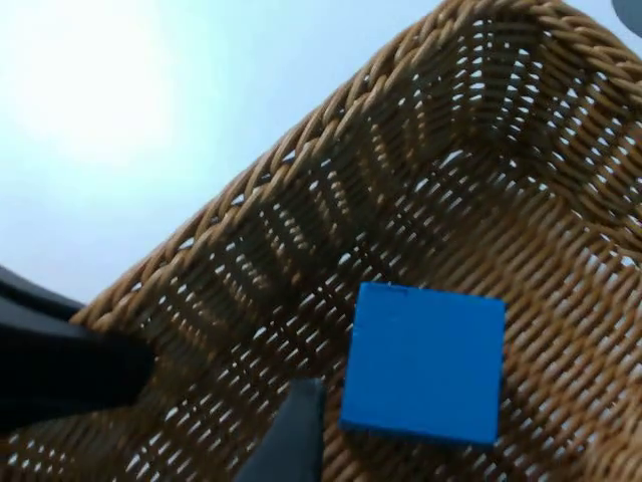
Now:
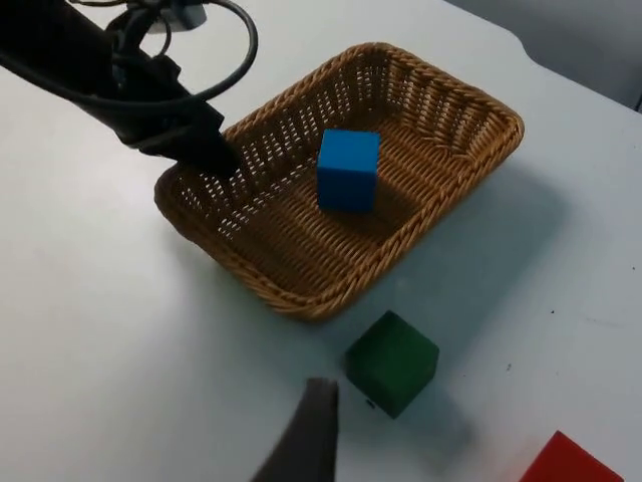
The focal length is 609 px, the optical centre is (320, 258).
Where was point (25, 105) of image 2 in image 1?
out of view
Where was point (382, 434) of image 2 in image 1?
out of view
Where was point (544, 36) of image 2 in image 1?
out of view
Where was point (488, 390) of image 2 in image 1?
out of view
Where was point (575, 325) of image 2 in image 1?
out of view
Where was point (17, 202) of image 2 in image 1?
out of view
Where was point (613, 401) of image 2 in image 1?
out of view
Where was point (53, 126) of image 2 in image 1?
out of view
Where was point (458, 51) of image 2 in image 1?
out of view
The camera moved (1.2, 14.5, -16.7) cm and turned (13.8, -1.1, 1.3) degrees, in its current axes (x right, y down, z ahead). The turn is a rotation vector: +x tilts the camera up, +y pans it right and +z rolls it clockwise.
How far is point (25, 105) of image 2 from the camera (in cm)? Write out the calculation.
Same point in image 1: out of view, so can't triangulate
Depth ≈ 70.0 cm
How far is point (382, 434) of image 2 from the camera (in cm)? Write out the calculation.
Same point in image 1: out of view, so can't triangulate
Depth ≈ 46.5 cm
